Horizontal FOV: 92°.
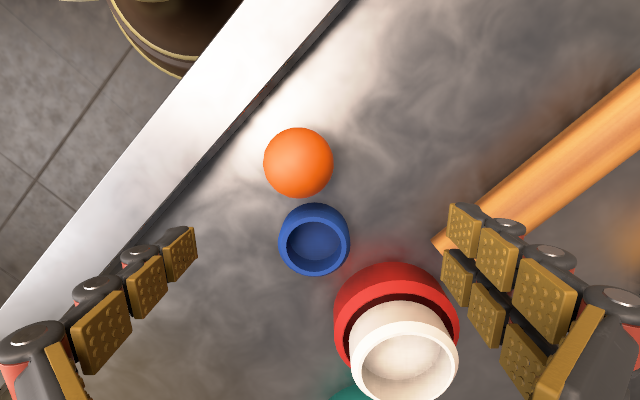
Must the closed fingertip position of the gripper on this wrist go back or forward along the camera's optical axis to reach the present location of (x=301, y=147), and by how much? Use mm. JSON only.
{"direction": "forward", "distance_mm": 108}

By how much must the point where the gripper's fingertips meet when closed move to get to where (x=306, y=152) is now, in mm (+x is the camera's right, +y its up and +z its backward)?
(-12, 64, -107)

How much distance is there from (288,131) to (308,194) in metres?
0.061

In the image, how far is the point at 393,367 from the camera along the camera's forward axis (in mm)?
351

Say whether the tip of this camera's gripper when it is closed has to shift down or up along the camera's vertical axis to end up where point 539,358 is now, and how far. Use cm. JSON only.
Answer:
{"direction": "down", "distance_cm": 2.7}

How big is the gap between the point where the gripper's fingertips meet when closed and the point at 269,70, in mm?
181

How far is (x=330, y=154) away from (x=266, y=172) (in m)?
0.062

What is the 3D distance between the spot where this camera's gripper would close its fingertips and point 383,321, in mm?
186

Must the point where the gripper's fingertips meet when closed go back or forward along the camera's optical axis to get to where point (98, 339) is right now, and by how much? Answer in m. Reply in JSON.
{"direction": "back", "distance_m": 0.070}

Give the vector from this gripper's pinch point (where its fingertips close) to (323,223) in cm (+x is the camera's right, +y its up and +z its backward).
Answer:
(0.4, -0.5, -18.8)

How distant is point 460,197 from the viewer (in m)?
0.350

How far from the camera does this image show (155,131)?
0.970 ft

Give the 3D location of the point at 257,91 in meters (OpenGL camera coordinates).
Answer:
(-0.057, 0.099, -0.283)

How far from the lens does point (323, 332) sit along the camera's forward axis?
41.0 cm

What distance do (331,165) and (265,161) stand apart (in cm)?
6.2

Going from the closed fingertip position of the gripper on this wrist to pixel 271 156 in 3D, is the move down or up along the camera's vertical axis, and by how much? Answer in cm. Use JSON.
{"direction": "up", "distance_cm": 6.2}

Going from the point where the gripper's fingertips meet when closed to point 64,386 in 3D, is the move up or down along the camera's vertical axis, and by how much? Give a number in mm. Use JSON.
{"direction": "down", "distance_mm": 21}

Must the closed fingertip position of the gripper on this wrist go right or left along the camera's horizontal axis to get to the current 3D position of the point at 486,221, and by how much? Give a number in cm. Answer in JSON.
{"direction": "right", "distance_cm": 7.2}

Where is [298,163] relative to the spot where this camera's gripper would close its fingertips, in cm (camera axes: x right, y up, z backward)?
(-1.9, 5.4, -10.6)

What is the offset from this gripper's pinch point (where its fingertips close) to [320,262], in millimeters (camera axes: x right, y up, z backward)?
(1, -51, -196)
